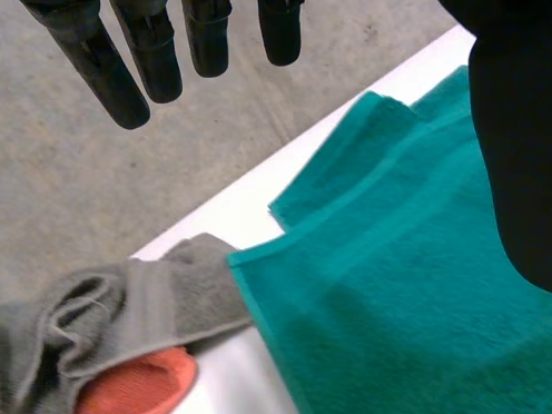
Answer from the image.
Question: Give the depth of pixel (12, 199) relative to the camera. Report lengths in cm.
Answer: approx. 55.8 centimetres

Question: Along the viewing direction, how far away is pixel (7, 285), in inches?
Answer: approx. 22.5 inches

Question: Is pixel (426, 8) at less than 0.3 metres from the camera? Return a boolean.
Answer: false

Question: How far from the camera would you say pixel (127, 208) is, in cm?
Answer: approx. 61.0 centimetres

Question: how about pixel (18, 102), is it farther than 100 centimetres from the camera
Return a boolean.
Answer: false

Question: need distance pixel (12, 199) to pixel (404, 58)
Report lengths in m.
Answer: approx. 0.618 metres

